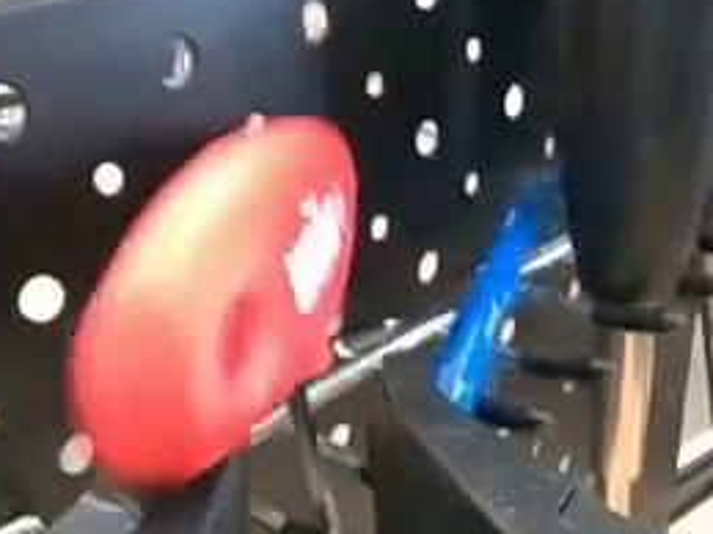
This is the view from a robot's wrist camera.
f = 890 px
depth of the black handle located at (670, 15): 13.1 centimetres
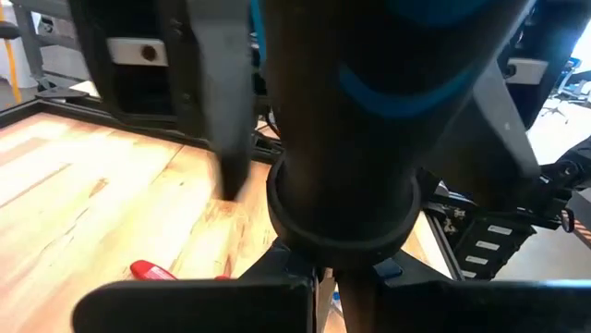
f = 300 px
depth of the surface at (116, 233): 35.6 centimetres
